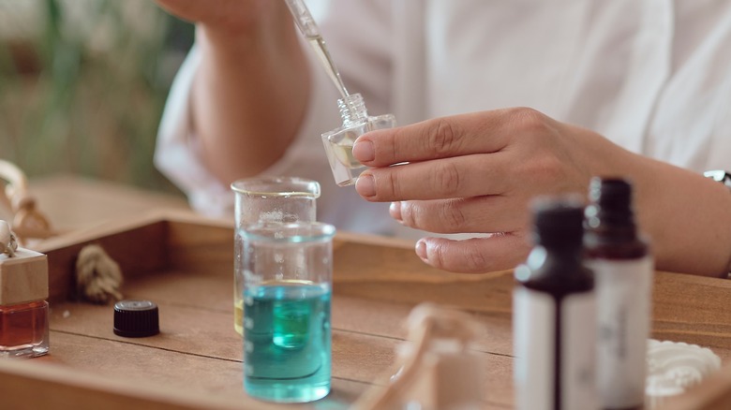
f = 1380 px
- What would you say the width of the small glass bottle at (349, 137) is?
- ~3.8 centimeters.
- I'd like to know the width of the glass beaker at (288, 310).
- ~4.2 centimeters.
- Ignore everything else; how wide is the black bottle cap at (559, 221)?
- ~2.6 centimeters.
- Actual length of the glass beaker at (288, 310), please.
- ~9.0 centimeters.
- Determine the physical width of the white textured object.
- ~3.6 centimeters.
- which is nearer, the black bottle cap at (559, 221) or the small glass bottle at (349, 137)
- The black bottle cap.
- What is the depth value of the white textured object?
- ~69.5 centimeters.
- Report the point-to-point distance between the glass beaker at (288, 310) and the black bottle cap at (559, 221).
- ~16.8 centimeters.
